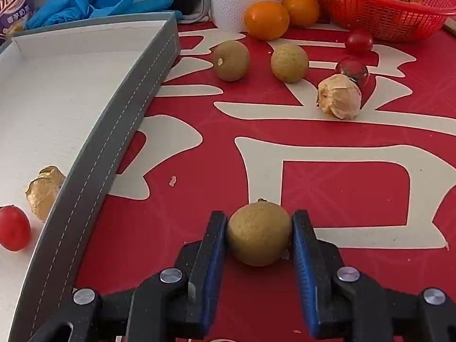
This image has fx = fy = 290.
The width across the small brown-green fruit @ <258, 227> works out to 24 mm.
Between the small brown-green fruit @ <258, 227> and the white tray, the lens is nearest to the small brown-green fruit.
